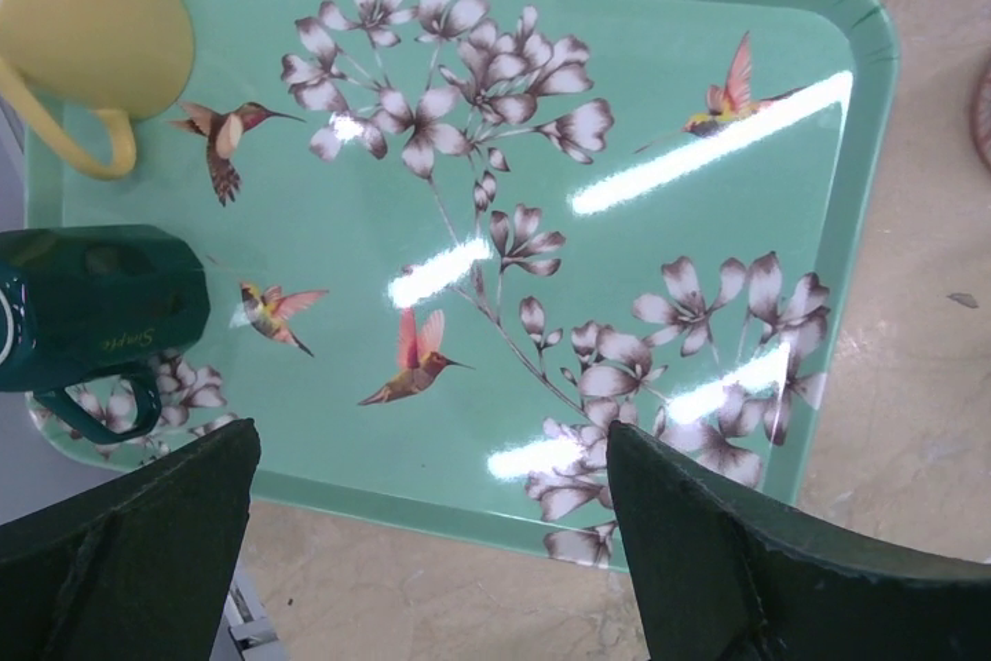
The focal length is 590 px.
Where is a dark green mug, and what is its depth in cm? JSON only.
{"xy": [64, 310], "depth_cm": 25.4}
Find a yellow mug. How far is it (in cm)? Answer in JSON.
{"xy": [79, 47], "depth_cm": 26.2}
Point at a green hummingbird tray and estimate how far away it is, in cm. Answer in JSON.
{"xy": [834, 207], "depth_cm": 28.8}
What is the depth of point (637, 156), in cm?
30.0
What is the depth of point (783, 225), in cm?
29.5
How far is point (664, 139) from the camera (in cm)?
29.7
